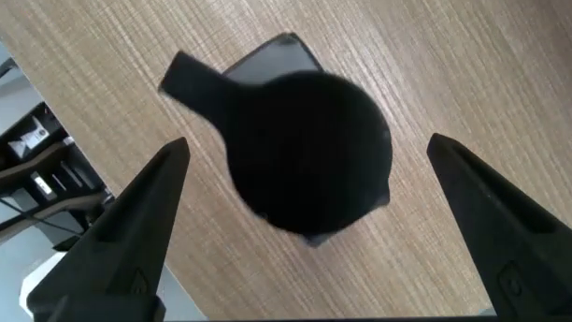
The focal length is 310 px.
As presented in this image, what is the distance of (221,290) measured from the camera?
0.19m

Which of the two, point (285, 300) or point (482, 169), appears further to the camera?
point (285, 300)

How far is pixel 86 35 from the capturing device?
17.9cm

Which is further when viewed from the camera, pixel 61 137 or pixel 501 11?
pixel 61 137

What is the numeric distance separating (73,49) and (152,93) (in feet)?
0.18

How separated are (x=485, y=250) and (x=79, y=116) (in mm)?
212

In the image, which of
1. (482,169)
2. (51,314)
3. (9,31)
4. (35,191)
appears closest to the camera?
(51,314)

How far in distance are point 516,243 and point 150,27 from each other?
0.649 ft

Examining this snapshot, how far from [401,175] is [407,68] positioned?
0.06 metres

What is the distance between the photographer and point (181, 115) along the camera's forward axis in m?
0.18

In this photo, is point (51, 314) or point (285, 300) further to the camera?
point (285, 300)

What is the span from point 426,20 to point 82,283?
0.20 metres

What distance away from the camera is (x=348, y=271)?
0.19m

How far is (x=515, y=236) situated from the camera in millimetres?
74

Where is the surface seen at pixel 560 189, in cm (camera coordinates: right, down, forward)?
(16.8, 1.7, 18.6)

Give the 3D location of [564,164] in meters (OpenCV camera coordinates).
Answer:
(0.169, 0.002, 0.185)

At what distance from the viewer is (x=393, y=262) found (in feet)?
0.62

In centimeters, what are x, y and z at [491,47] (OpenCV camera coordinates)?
(12.1, -6.7, 18.0)

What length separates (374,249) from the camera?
0.19 metres

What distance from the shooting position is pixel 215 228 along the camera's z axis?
18.8cm

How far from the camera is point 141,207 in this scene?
0.09 metres

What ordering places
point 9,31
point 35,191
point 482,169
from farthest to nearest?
point 35,191
point 9,31
point 482,169
